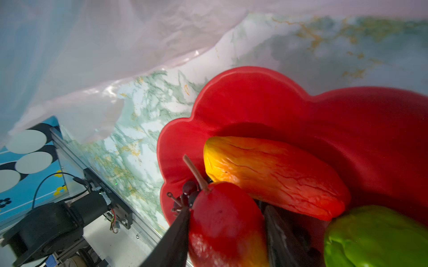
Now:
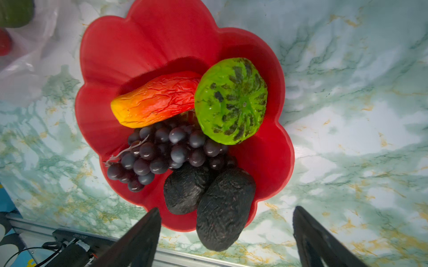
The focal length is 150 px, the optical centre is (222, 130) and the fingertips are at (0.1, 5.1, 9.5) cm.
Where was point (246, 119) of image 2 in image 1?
out of view
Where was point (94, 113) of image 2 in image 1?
[178, 142]
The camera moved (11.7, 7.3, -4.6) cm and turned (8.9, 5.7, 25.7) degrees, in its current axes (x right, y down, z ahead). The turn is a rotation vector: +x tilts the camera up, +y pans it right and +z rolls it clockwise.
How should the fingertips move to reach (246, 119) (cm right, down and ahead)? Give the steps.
Match in image 1: out of view, so can't triangulate
Depth by eye ≈ 12.2 cm
Right of the camera = (x - centre x) * depth / focal length = (246 - 222) * 12.2 / 150 = 2.0 cm
Down from the camera = (y - centre y) * depth / focal length = (119 - 130) * 12.2 / 150 = -0.9 cm
From the fingertips = (right, down, depth) - fingertips = (2.0, -0.9, 12.2) - (0.1, 5.1, 9.5) = (1.9, -6.0, 2.7) cm
Between the fingers? no
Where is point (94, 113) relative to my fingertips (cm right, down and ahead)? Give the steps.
Match in image 1: (178, 142)
Lens distortion: small
With the camera's turn undone = (178, 142) rotated by (-8.9, -5.7, -25.7) degrees = (176, 189)
Parallax in x = 176 - 94 = 82 px
Pixels from centre = 176 - 222 = -46 px
Depth = (focal length * move right - pixels from centre * move ahead) / parallax = (150 * 11.7 - (-46) * (-4.6)) / 82 = (1755 - 211.6) / 82 = 1543.4 / 82 = 18.8 cm
Right of the camera ≈ -16.2 cm
Down from the camera ≈ -2.0 cm
From the fingertips = (right, down, depth) - fingertips = (-16.2, -2.0, 18.8) - (0.1, 5.1, 9.5) = (-16.3, -7.1, 9.3) cm
Between the fingers? no
